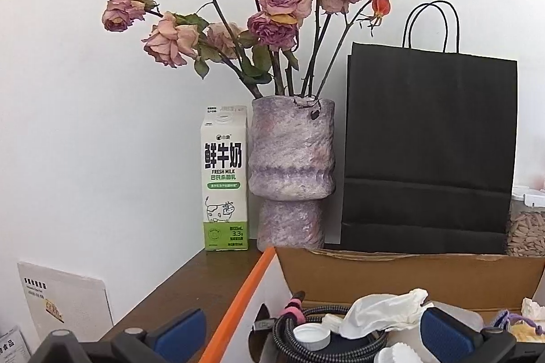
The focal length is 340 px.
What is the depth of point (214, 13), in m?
0.515
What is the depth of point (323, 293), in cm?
36.3
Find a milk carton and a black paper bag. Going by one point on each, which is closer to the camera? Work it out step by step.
Milk carton: at (225, 124), depth: about 49.1 cm
Black paper bag: at (430, 120), depth: about 44.0 cm
Compare the depths: 44.0 < 49.1
Closer: black paper bag
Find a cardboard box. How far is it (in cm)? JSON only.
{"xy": [486, 284], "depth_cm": 34.4}
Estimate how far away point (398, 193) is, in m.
0.468
